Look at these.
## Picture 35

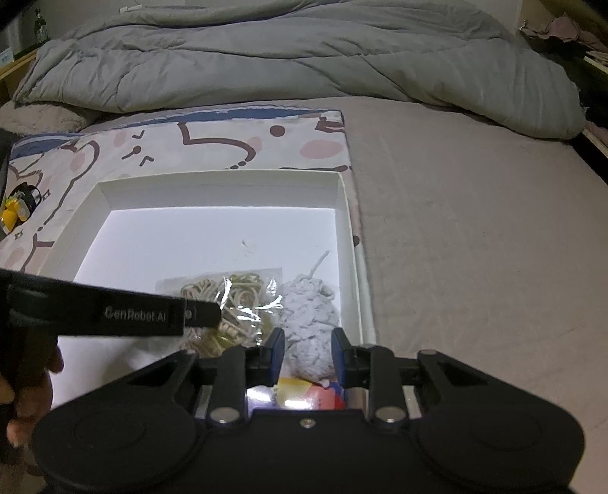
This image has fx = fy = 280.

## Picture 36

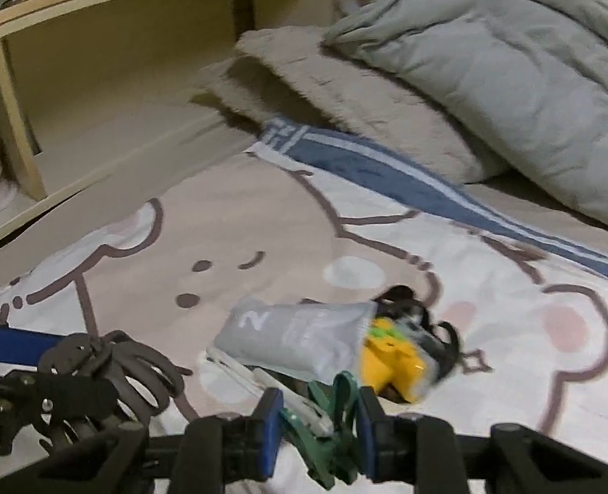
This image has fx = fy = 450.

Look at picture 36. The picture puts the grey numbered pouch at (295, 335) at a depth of 0.339 m.
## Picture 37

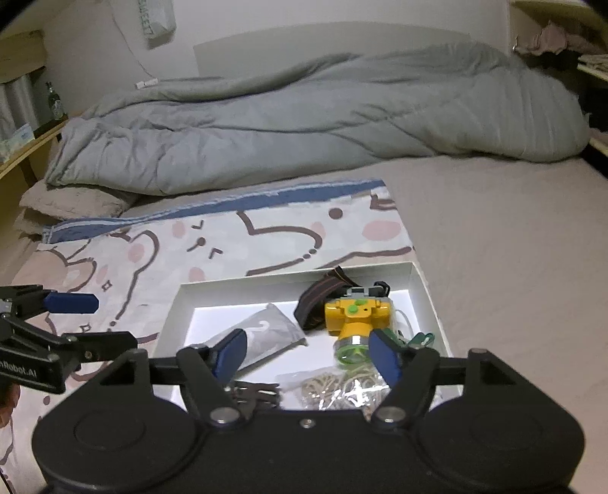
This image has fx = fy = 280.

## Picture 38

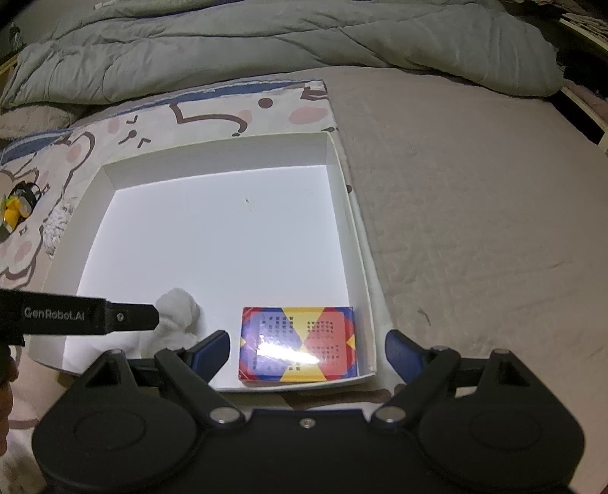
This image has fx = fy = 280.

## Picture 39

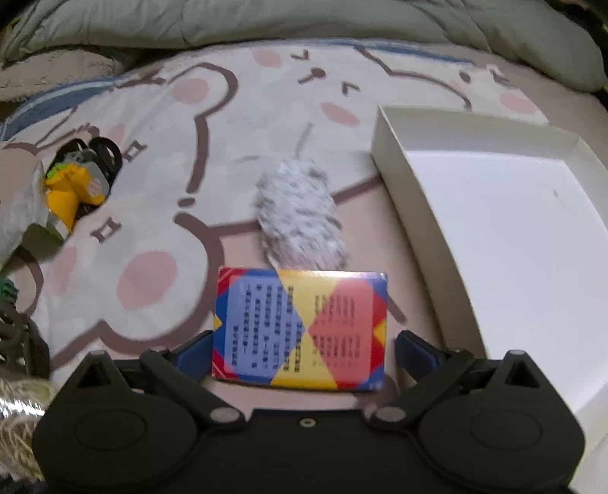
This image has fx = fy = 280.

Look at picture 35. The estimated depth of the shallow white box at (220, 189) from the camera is 0.307 m.
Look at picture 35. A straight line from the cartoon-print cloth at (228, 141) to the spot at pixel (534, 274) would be 0.495 m long.
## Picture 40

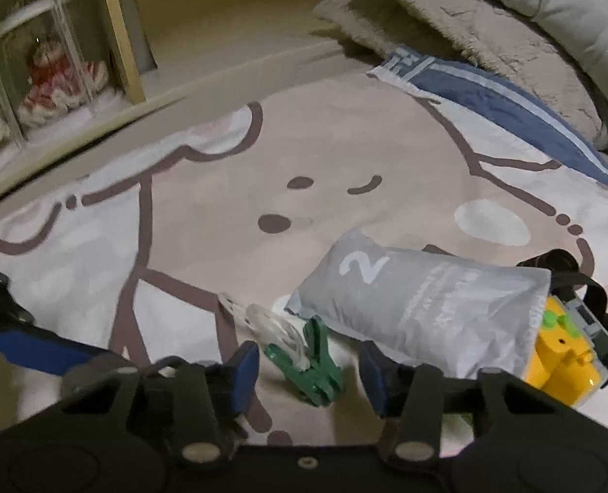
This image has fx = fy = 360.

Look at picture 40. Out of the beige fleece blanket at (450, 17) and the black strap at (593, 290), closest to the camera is the black strap.
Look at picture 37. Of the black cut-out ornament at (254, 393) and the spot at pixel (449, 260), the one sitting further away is the spot at pixel (449, 260).
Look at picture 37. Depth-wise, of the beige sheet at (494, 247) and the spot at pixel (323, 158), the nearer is the beige sheet at (494, 247).
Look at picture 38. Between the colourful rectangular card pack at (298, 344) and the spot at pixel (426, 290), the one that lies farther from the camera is the spot at pixel (426, 290).
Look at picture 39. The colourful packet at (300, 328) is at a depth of 0.123 m.
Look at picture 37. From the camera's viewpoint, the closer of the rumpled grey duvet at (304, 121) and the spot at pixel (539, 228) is the spot at pixel (539, 228).
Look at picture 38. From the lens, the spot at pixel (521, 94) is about 0.568 m away.
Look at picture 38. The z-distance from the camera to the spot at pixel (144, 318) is 0.143 m.
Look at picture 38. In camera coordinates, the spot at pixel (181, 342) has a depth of 0.197 m.
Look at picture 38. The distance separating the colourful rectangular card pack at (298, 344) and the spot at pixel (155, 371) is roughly 0.143 m.
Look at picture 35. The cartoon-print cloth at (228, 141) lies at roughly 0.411 m from the camera.
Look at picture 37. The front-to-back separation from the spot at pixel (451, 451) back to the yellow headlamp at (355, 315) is 0.246 m.
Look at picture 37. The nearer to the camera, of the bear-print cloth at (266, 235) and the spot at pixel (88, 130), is the bear-print cloth at (266, 235).
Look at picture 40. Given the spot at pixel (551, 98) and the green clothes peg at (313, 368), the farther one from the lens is the spot at pixel (551, 98).
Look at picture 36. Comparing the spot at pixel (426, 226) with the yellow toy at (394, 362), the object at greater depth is the spot at pixel (426, 226).
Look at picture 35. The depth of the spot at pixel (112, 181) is 0.284 m.
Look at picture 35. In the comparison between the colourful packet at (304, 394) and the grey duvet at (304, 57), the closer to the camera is the colourful packet.
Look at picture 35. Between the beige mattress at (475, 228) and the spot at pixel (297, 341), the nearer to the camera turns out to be the spot at pixel (297, 341).
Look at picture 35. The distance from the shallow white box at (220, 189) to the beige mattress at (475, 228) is 0.333 m.
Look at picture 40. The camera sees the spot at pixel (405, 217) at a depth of 0.269 m.
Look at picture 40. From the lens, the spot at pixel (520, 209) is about 0.258 m away.
